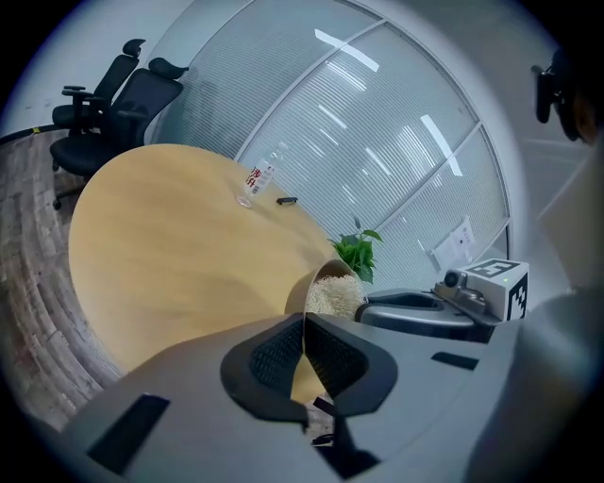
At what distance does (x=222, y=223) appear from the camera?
1.057 feet

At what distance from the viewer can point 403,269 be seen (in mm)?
1064

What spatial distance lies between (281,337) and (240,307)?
17.4 centimetres

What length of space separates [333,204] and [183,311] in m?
0.972

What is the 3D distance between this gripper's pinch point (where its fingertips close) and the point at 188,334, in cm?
16.5

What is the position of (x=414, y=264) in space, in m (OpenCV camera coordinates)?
(0.973, 0.186, 1.035)

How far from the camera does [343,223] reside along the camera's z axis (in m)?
1.000

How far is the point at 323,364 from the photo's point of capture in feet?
0.253

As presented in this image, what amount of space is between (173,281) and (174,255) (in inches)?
1.94

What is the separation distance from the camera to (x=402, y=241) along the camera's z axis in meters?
0.984

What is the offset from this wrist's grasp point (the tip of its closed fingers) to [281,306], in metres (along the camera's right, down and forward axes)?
(-0.049, 0.075, 0.165)

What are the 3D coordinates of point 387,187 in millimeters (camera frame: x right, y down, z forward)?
(599, -393, 874)

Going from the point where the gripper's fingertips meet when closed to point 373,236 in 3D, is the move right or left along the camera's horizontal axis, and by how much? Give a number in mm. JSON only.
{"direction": "right", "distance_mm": 227}

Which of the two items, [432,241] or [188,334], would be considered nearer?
[188,334]

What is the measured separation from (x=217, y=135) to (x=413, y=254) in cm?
186.8

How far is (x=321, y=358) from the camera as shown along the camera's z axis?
80 millimetres

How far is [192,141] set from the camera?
91.5cm

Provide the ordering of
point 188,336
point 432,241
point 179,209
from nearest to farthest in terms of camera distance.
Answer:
point 188,336
point 179,209
point 432,241

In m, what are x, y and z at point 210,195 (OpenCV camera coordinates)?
(-0.261, -0.137, 0.358)

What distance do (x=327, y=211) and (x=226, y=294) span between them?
888 millimetres

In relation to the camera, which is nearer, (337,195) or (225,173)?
(225,173)

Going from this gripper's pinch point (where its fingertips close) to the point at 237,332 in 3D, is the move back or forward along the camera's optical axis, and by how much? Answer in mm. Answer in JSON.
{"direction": "back", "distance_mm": 38}

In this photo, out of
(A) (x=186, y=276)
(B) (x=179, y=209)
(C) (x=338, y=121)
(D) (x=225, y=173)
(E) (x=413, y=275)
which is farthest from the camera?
(E) (x=413, y=275)

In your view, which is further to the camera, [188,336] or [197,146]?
[197,146]

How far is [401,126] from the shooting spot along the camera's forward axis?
69.7cm

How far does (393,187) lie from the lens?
2.844 ft
